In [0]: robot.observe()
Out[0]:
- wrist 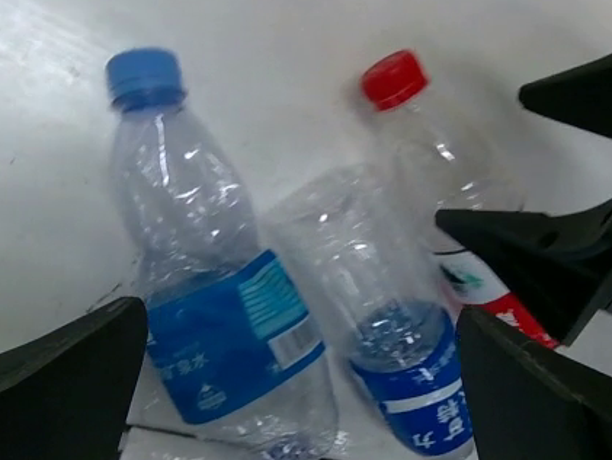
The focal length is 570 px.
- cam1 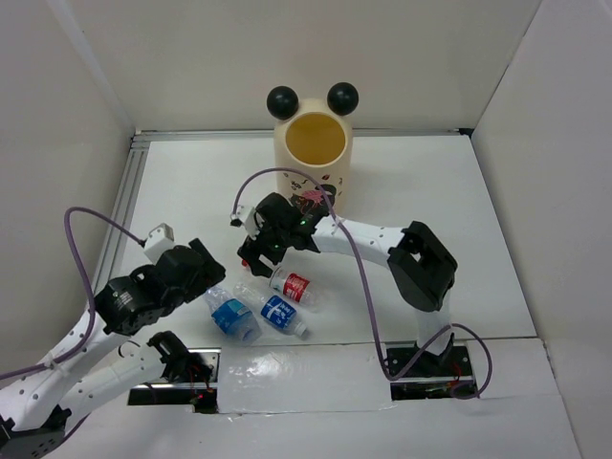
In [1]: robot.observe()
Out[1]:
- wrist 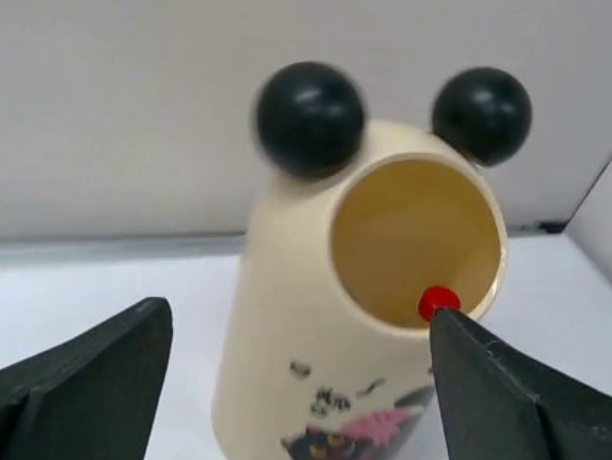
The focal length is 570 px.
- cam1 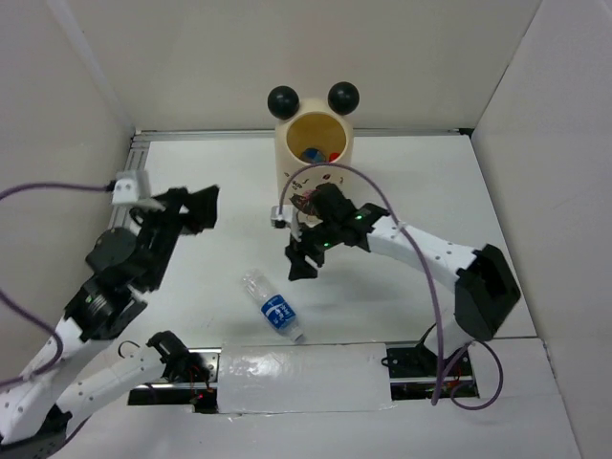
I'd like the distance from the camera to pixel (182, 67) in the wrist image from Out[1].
24.6 inches.
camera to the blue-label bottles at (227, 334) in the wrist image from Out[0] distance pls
10.7 inches.
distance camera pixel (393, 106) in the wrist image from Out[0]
11.5 inches.
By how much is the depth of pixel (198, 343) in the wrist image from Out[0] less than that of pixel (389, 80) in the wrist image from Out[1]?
17.5 inches.
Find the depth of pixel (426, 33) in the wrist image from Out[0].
13.1 inches.
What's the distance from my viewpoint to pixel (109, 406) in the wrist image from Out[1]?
4.3 inches.
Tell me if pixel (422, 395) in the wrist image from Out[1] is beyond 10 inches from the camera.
Yes.
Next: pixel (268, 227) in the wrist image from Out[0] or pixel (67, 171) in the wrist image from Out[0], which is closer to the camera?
Pixel (67, 171) in the wrist image from Out[0].
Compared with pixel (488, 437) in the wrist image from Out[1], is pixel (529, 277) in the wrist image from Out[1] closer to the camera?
No.
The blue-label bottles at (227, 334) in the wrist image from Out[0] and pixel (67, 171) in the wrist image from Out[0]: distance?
4.2 inches.
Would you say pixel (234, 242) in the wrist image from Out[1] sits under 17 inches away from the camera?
No.
